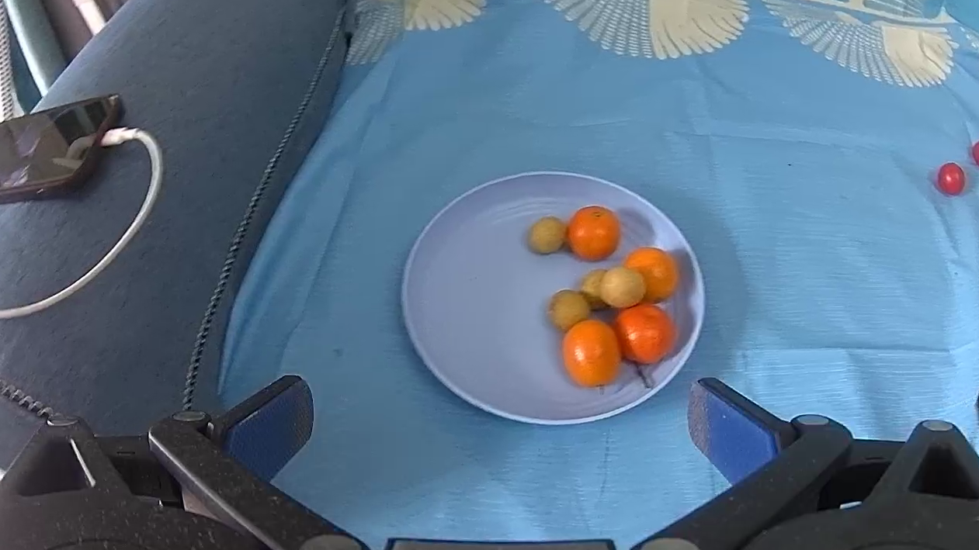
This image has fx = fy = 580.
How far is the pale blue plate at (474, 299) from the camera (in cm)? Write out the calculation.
True span ≈ 19.3 cm
Opposite edges: (400, 298), (705, 298)
Apparent span = 705 - 400 = 305 px
Depth = focal length * true span / apparent span = 580 * 19.3 / 305 = 36.7 cm
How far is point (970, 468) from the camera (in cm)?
6.9
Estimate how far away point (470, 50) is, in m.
0.55
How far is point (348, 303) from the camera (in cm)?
38.7
